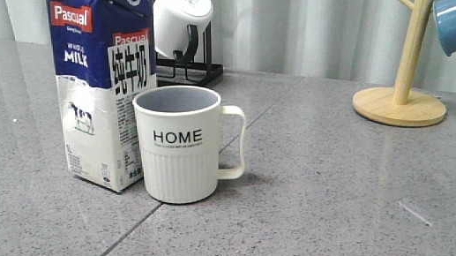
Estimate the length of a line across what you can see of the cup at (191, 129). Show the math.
Actual span ≈ 11.6 cm
Opposite edges: (185, 85), (202, 199)
Span in the image = √((202 − 185)² + (199 − 85)²) = 115 px
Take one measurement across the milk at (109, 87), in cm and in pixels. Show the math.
Actual span ≈ 9.3 cm
Opposite edges: (57, 89), (155, 86)
Span in the image = √((155 − 57)² + (89 − 86)²) = 98 px
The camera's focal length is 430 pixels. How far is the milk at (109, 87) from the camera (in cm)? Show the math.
Depth = focal length × actual span ÷ span in the image = 430 × 9.3 ÷ 98 = 40.8 cm
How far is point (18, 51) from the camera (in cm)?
99.6
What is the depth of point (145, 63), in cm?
41.7
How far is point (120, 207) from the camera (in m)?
0.426
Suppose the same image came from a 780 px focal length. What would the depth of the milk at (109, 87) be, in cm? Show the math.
Depth = focal length × actual span ÷ span in the image = 780 × 9.3 ÷ 98 = 74.0 cm
